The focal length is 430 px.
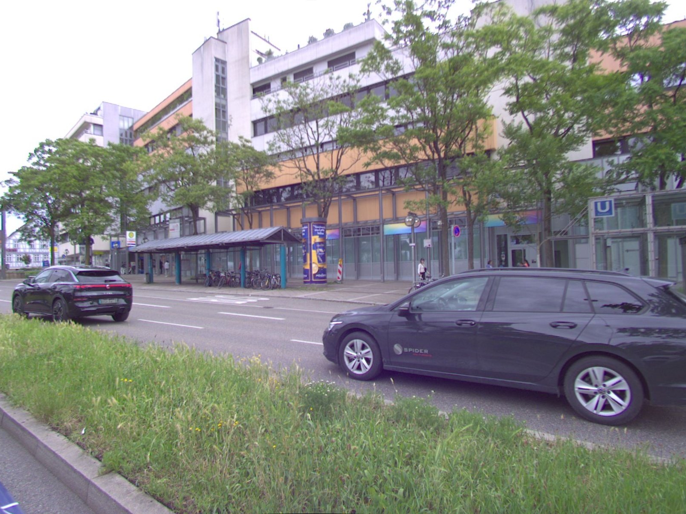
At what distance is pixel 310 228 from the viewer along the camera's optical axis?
2511 centimetres

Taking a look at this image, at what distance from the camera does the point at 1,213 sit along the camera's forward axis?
3930 cm

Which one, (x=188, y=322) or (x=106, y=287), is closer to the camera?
(x=106, y=287)

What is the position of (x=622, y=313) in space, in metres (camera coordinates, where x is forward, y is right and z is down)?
(4.19, 2.61, 0.51)

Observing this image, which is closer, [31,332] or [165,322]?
[31,332]

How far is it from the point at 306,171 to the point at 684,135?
67.1 feet

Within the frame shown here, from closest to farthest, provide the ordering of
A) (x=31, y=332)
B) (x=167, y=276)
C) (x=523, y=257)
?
(x=31, y=332) → (x=523, y=257) → (x=167, y=276)

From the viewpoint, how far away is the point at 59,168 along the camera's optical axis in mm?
34122

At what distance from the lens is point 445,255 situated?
82.7 feet

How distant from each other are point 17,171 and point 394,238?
35372 mm

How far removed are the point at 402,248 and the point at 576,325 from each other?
2772cm

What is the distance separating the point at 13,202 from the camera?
38.5 metres

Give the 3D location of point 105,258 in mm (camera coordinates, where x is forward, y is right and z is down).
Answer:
(59730, -34386, 130)

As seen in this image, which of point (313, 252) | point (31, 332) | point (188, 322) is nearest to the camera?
point (31, 332)

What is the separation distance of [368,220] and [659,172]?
20.0 metres

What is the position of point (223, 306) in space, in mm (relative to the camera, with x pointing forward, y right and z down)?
(18384, -5229, 2090)

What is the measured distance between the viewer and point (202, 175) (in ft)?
107

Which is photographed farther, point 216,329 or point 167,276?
point 167,276

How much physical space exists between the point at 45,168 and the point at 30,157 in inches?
222

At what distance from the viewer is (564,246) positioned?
1129 inches

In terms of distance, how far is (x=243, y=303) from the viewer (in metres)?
19.6

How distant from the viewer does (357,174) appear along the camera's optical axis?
112ft

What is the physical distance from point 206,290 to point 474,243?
16.4 meters
